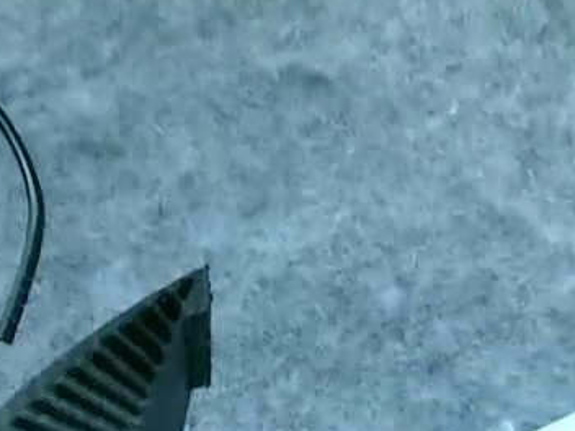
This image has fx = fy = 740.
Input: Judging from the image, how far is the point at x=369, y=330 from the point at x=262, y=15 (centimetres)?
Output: 8.4 centimetres.
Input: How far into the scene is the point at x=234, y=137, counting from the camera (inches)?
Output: 7.3 inches.
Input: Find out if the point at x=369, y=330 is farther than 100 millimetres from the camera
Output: Yes.
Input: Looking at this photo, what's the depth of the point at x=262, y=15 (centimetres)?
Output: 19.0 centimetres.
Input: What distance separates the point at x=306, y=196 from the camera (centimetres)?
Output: 17.9 centimetres.
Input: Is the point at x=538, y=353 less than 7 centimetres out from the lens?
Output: No.
